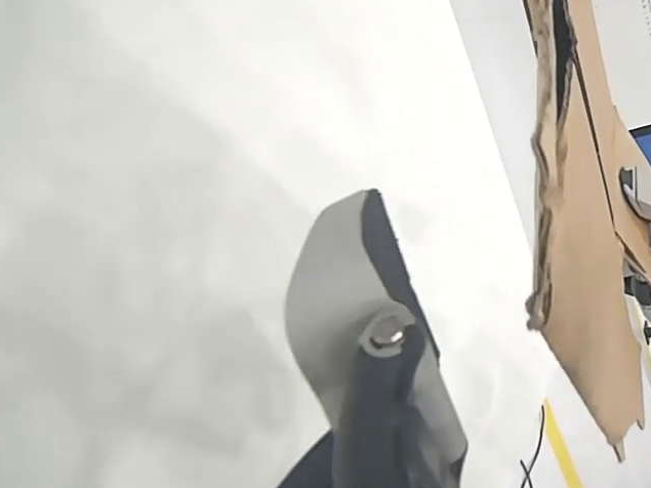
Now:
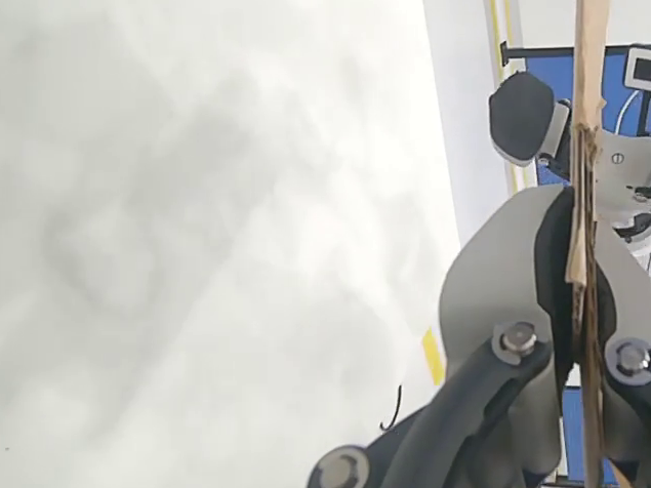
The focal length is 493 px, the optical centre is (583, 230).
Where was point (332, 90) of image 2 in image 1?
[400, 198]
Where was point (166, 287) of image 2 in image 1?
[232, 416]
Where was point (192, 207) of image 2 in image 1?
[257, 330]
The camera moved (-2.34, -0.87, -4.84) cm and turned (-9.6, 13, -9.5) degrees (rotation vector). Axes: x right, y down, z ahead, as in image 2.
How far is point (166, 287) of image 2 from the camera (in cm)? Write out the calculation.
Same point in image 1: (232, 416)
Lens distortion: too large to triangulate
Depth by eye ≈ 27.4 cm
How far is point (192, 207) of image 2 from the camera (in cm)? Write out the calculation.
Same point in image 1: (257, 330)
Lens distortion: too large to triangulate
Depth by eye ≈ 29.0 cm
